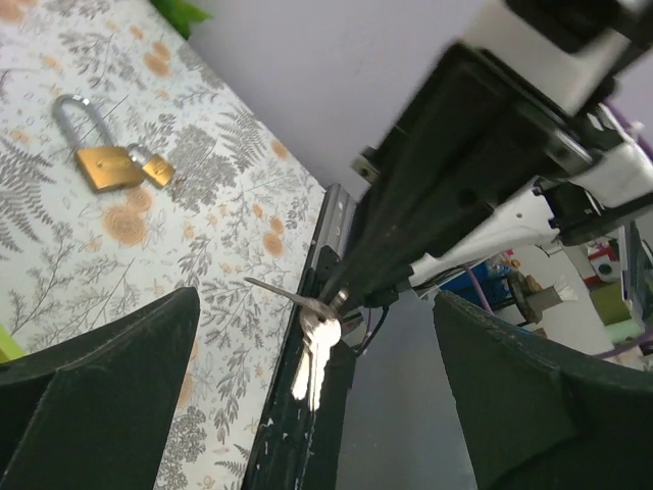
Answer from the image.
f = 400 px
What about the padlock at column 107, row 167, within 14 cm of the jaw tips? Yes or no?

No.

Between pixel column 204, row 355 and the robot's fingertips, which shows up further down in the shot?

In the shot, pixel column 204, row 355 appears further down.

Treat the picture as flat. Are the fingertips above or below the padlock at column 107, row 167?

The fingertips appear below the padlock at column 107, row 167 in the picture.

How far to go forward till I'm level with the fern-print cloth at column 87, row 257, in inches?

About 5.8 in.

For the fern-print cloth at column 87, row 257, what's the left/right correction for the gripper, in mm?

Around 215 mm left.

